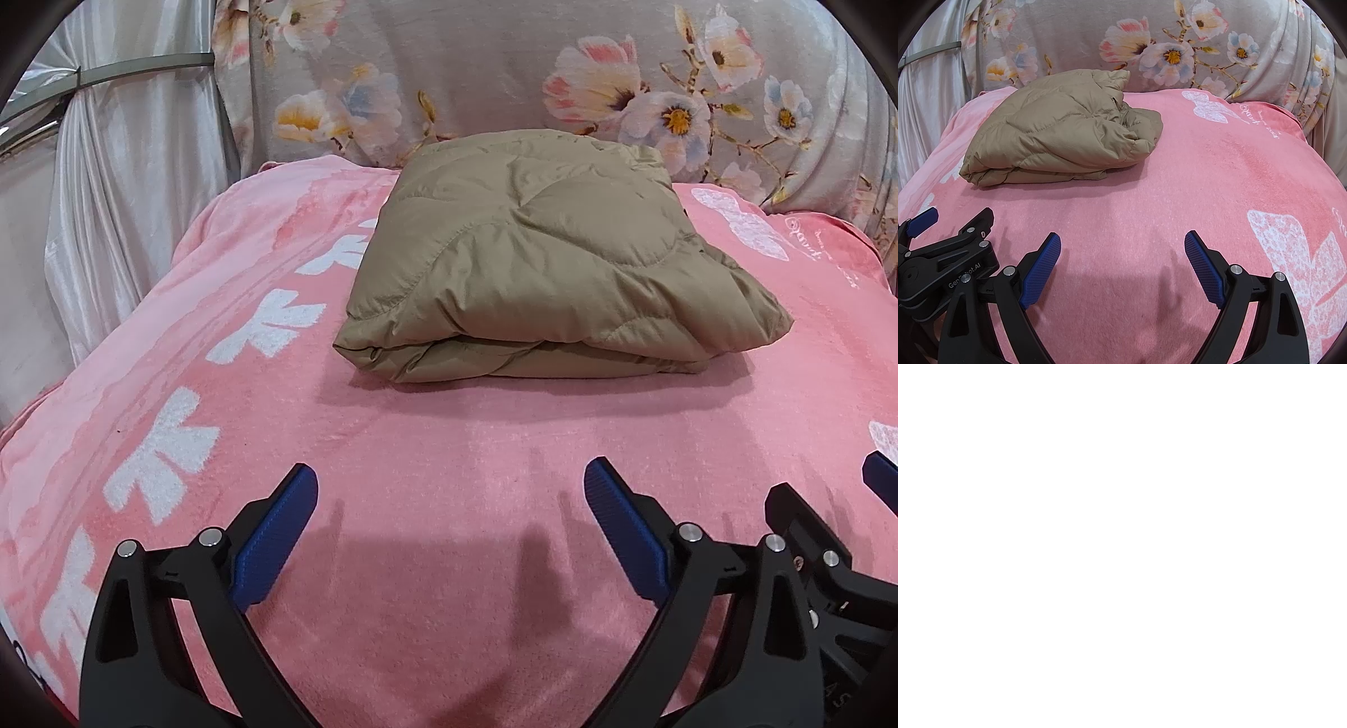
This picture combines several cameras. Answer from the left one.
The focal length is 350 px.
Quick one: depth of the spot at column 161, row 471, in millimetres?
The spot at column 161, row 471 sits about 156 mm away.

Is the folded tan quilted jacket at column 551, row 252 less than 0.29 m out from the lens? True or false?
true

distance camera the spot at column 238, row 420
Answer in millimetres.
Looks like 190 mm.

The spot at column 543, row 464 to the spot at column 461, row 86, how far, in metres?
It's about 0.626 m.

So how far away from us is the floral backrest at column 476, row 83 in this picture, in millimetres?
Approximately 459 mm.

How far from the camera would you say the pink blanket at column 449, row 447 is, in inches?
6.6 in, roughly.

